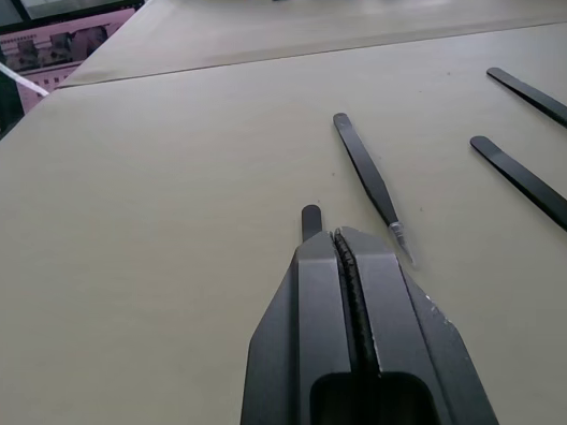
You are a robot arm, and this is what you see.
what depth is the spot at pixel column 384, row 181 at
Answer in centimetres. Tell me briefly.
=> I'd say 18.5 cm.
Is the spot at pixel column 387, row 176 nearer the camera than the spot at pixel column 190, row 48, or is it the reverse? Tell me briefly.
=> Looks like the spot at pixel column 387, row 176.
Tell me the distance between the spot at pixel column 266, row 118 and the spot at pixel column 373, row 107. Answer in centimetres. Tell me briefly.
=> About 6.1 cm, straight-line.
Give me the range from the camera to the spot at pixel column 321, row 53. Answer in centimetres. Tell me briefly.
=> I'd say 29.7 cm.
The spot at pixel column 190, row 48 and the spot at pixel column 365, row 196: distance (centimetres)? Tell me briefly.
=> Somewhere around 24.8 cm.
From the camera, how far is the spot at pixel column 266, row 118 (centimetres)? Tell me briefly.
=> Roughly 24.3 cm from the viewpoint.
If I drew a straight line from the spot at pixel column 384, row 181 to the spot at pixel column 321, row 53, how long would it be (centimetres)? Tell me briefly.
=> I get 15.1 cm.
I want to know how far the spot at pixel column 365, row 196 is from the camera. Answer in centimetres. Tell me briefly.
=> It's roughly 18.1 cm from the lens.
